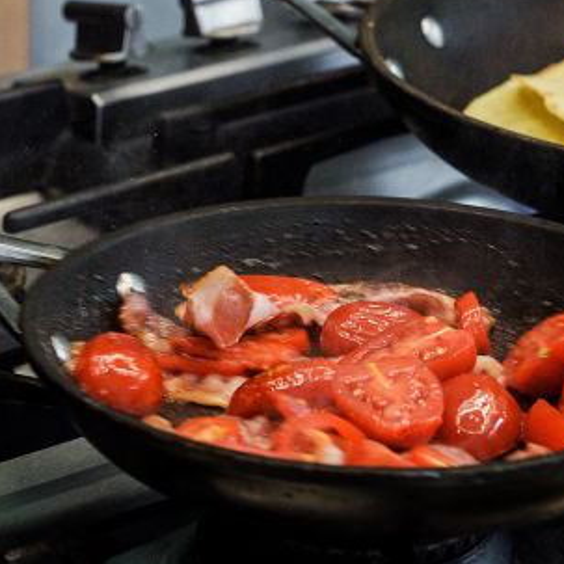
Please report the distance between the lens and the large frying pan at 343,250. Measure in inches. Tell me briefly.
Somewhere near 41.2 in.
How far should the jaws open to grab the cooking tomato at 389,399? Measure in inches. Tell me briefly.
It measures about 1.1 in.
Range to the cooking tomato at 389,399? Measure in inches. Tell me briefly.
It's about 36.6 in away.
